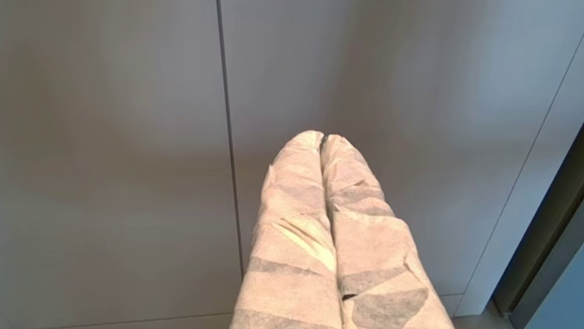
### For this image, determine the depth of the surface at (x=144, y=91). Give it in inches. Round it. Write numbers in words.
Twenty-five inches.

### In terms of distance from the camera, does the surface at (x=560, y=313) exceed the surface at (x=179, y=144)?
Yes.

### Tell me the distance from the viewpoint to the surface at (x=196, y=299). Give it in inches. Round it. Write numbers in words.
Thirty-nine inches.

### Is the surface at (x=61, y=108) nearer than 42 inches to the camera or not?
Yes.

